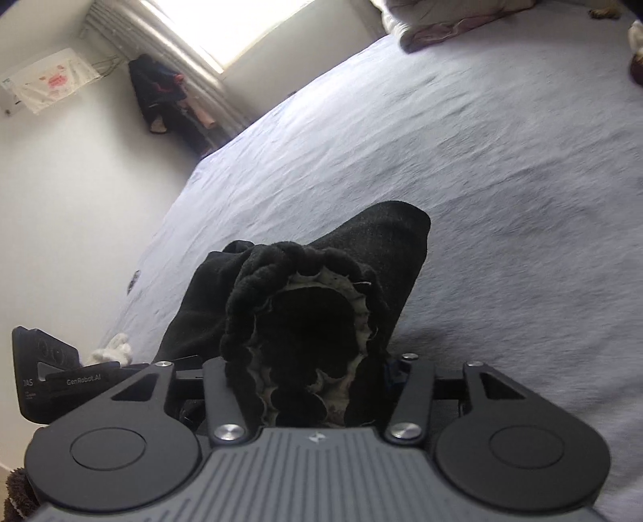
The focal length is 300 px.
**Question:** Pick the nearer of the spot at (100, 74) and the spot at (263, 135).
**Answer:** the spot at (263, 135)

**Question:** depth of the spot at (108, 368)
[inches]
**Answer:** ~6.1 inches

**Question:** Say whether the spot at (263, 237) is located less than 12 inches from the camera that shot this.
**Answer:** nope

**Question:** So is the spot at (555, 129) further from the camera than 17 inches, would you say?
**Answer:** nope

**Question:** Give me the range from the camera to the spot at (492, 219). [inches]
**Answer:** ~8.5 inches

**Question:** i need the depth for the spot at (259, 53)
[inches]
**Answer:** ~79.6 inches

